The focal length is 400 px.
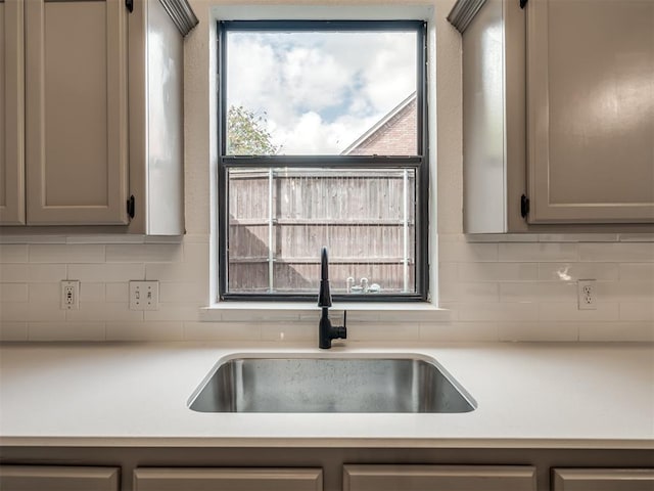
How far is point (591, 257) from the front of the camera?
161cm

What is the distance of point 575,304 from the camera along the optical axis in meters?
1.62

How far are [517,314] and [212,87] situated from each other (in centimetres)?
156

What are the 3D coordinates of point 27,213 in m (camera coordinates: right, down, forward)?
(-0.96, -0.10, 1.29)

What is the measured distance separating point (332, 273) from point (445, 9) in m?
1.19

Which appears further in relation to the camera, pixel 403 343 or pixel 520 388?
pixel 403 343

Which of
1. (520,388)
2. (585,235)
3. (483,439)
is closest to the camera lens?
(483,439)

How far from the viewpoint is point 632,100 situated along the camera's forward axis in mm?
1264

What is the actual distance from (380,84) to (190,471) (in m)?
1.62

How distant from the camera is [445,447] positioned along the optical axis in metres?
0.87

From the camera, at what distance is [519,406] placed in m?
1.02

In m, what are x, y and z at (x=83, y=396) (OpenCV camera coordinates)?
(-0.65, 0.40, 1.08)

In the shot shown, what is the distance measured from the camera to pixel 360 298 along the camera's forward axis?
5.75 feet

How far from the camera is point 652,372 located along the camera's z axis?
1.27 meters

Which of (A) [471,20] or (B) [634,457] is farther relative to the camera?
(A) [471,20]

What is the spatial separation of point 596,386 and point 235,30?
1899 mm

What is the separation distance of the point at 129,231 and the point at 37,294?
0.68 m

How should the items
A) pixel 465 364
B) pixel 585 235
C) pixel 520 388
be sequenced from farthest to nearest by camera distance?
pixel 585 235
pixel 465 364
pixel 520 388

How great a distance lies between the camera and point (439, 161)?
1.65 meters

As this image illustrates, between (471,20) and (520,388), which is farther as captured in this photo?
(471,20)

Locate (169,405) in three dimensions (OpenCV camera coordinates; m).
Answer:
(-0.40, 0.41, 1.03)

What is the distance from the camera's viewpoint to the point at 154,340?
1629mm

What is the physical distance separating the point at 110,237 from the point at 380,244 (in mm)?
1124
